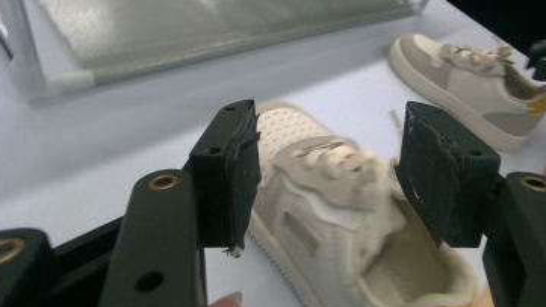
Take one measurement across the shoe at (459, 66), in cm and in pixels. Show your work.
Physical size: about 14.4 cm
Edges: (416, 35), (535, 123)
Apparent size = sqrt((535 - 416)^2 + (123 - 35)^2) = 148 px
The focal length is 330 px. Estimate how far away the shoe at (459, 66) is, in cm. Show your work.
Distance from the camera = focal length * physical size / apparent size = 330 * 14.4 / 148 = 32.1 cm
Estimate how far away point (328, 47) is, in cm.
34.3
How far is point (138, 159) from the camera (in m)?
0.19
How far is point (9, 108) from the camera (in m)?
0.18
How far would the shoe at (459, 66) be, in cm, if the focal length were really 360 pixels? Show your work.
Distance from the camera = focal length * physical size / apparent size = 360 * 14.4 / 148 = 35.0 cm
